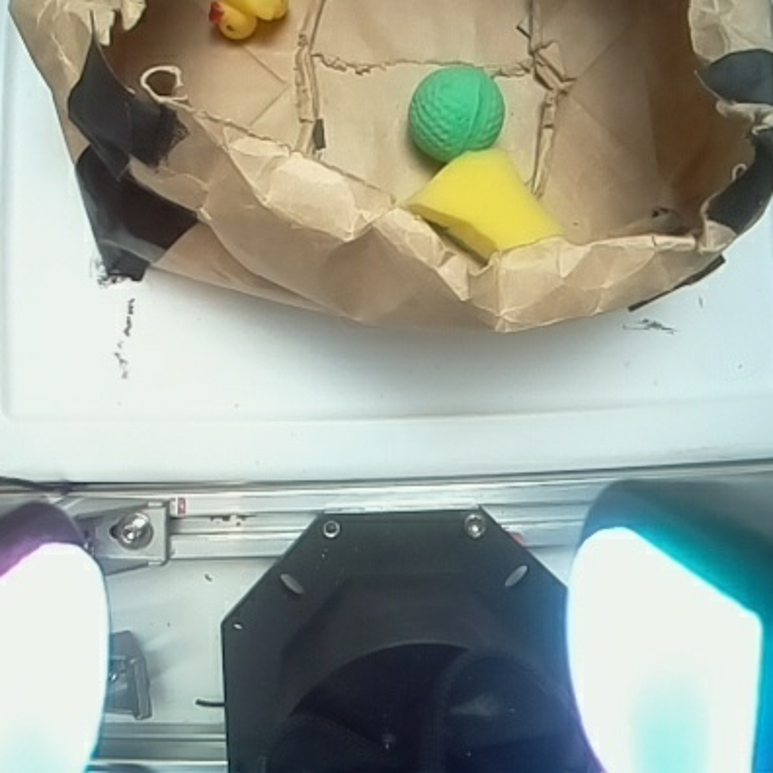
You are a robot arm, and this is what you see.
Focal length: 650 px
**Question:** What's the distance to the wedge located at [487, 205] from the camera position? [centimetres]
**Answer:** Close to 26.2 cm.

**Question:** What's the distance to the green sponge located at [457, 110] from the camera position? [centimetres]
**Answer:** Close to 26.5 cm.

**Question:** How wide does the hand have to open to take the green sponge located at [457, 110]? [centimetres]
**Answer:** Something like 4.1 cm.

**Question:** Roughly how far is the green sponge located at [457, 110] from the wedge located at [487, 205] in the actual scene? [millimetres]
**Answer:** ~42 mm

